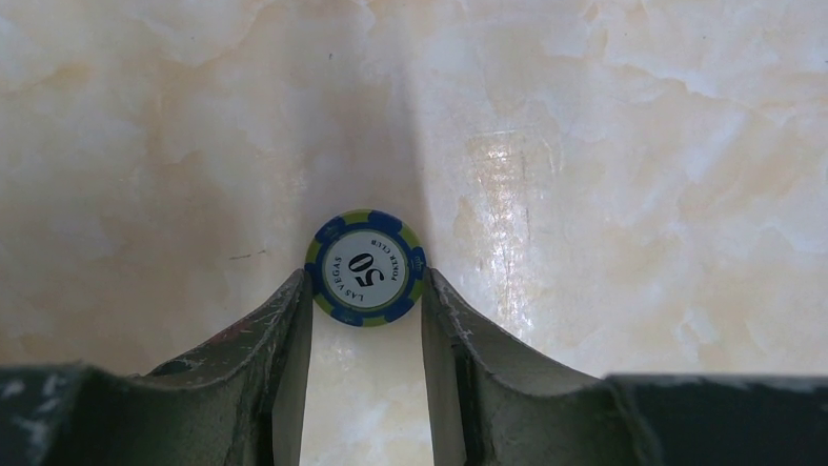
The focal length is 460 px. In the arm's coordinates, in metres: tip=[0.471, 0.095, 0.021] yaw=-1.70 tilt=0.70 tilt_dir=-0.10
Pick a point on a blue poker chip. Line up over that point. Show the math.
Blue poker chip: pixel (364, 261)
Where the gripper would land: (370, 279)
Error right in the picture ~ -0.002 m
Error up in the picture ~ 0.007 m
Picture right, in the arm's axes = (cos(yaw), sin(yaw)) = (cos(-1.70), sin(-1.70)) = (-0.129, -0.992)
Picture up, in the arm's axes = (-sin(yaw), cos(yaw)) = (0.992, -0.129)
Move = error right * picture right + error up * picture up = -0.002 * (-0.129, -0.992) + 0.007 * (0.992, -0.129) = (0.007, 0.001) m
Goal = tip + move = (0.471, 0.095) + (0.007, 0.001) = (0.478, 0.096) m
Distance to move = sqrt(0.007**2 + 0.001**2) = 0.007 m
Already lined up (within 0.02 m)? 0.007 < 0.02, so yes
